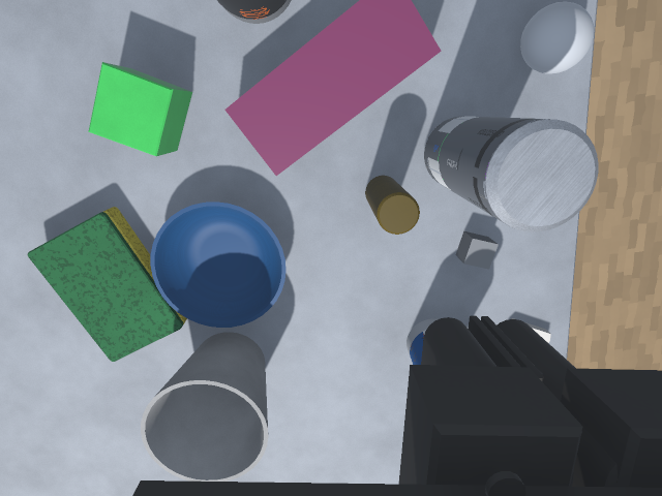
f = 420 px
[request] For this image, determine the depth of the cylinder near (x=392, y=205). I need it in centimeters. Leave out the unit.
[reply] 25.8
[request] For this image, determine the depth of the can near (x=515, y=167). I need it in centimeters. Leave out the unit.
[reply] 19.4
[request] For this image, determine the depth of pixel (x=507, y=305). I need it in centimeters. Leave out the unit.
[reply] 36.4
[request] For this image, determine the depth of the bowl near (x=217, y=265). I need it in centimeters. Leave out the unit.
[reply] 34.3
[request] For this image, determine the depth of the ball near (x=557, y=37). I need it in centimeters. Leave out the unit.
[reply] 26.3
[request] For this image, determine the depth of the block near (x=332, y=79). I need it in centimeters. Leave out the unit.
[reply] 26.5
